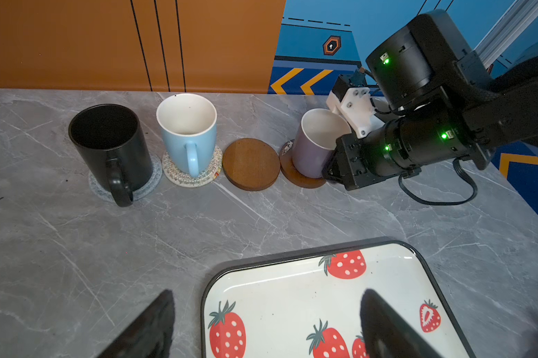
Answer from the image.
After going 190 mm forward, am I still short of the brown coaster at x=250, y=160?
yes

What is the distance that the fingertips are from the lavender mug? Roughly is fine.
370 mm

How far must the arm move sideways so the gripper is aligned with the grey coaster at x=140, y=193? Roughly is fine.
left by 197 mm

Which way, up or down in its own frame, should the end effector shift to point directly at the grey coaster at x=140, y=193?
down

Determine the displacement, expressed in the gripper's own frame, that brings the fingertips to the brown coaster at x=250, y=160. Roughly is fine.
left by 29 mm / down by 90 mm / forward by 336 mm

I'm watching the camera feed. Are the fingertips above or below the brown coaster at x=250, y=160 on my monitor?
below

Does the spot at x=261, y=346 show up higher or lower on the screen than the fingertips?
lower

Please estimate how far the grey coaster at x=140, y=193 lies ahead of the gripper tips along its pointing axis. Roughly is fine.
252 mm

